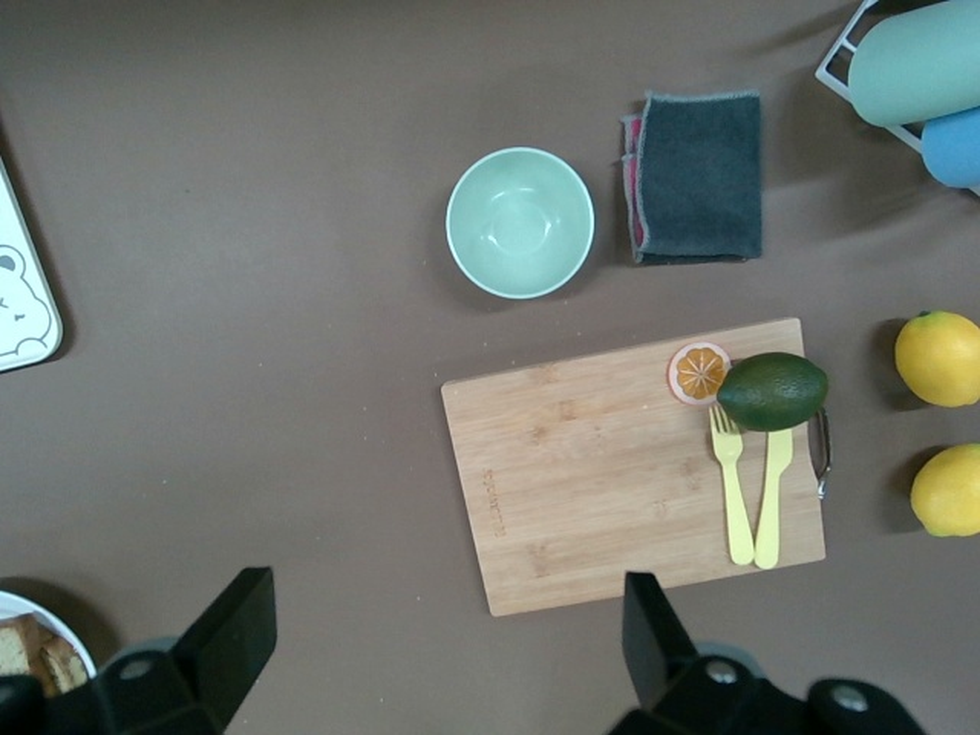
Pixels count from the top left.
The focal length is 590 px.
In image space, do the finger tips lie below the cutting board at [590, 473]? Yes.
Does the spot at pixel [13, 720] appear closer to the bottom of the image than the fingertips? Yes.
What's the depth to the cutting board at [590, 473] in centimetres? About 55.6 cm.
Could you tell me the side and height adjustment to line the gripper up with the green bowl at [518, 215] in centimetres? 3.6 cm to the right and 15.3 cm up.
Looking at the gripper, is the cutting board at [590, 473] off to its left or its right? Right.
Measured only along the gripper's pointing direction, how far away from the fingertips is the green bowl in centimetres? About 37.5 cm.
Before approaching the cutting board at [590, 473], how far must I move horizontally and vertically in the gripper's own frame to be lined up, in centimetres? 10.5 cm to the right and 8.3 cm down.
